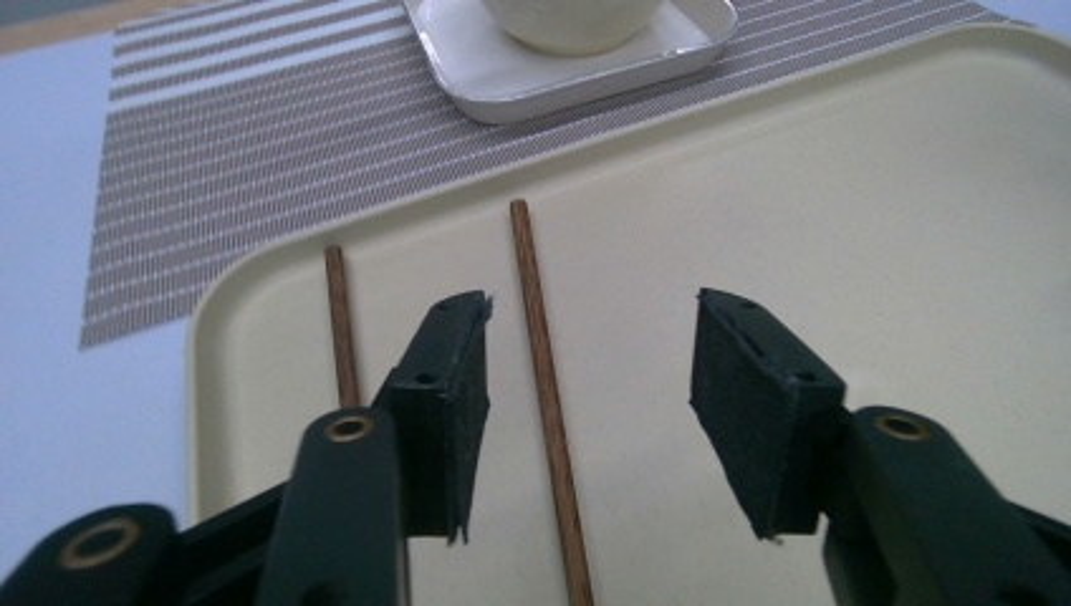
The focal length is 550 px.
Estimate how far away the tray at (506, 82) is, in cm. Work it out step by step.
Actual size ≈ 14.0 cm
Opposite edges: (430, 61), (711, 61)
Size in pixels = 711 - 430 = 281 px
Distance from the camera = focal length * actual size / size in pixels = 550 * 14.0 / 281 = 27.4 cm
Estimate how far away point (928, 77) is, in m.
0.253
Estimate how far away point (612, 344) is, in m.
0.183
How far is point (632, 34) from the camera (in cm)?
27.2
